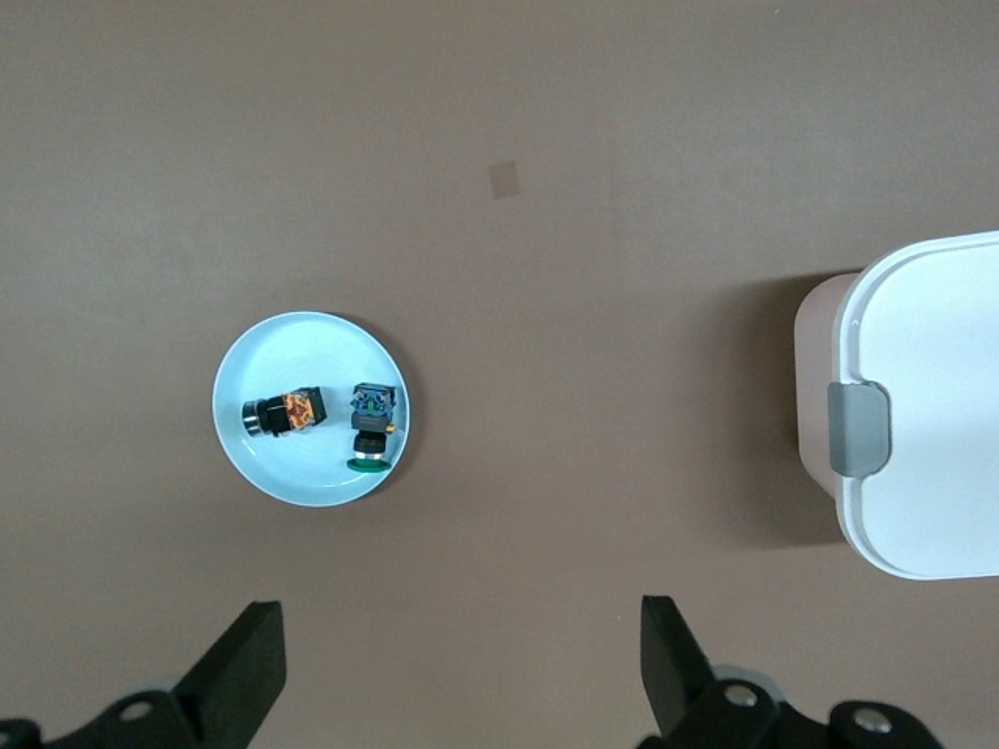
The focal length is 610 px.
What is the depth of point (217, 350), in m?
0.569
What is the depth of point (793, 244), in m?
0.529
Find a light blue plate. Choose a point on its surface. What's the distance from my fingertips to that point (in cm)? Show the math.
Where the fingertips would meet: pixel (466, 610), depth ≈ 16.4 cm
Light blue plate: pixel (297, 350), depth ≈ 56.2 cm
Ahead = object depth - fingertip depth = 56.2 - 16.4 = 39.8 cm
Right of the fingertips ≈ -18.2 cm
Down from the fingertips ≈ -9.1 cm
Distance = √(ahead² + right² + down²) = √(39.8² + (-18.2)² + (-9.1)²) = 44.7 cm
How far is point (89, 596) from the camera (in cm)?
61.9
